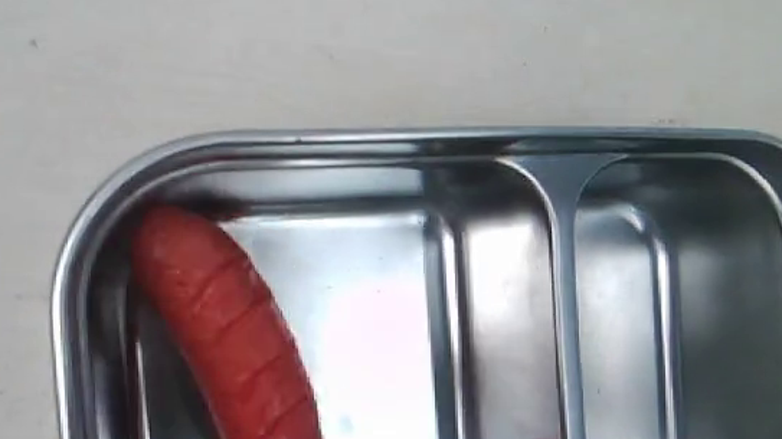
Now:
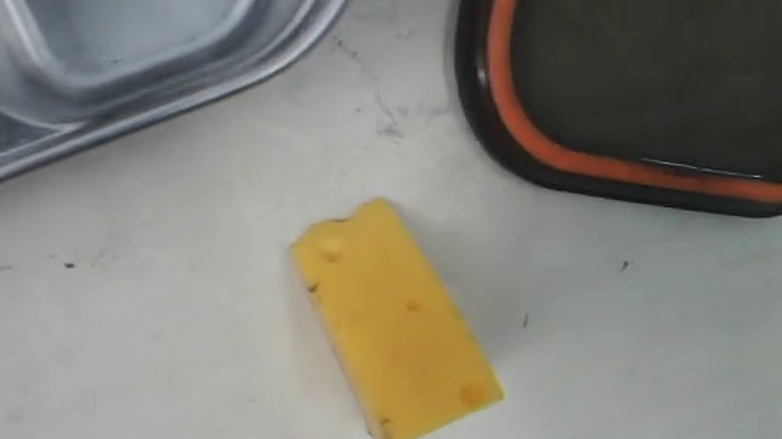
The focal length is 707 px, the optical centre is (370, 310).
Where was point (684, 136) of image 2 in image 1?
out of view
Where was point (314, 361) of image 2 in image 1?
out of view
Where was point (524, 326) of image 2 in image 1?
out of view
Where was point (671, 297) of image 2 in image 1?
out of view
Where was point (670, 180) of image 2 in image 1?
out of view
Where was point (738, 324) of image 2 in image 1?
out of view
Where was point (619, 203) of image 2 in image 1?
out of view
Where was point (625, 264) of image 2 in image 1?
out of view
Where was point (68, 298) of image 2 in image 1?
out of view
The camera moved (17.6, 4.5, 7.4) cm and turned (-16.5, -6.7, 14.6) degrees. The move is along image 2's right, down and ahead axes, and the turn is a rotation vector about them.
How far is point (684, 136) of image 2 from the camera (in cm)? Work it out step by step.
Match in image 1: out of view, so can't triangulate
Depth ≈ 23.2 cm
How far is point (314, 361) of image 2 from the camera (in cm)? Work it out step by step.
Match in image 1: out of view, so can't triangulate
Depth ≈ 22.0 cm
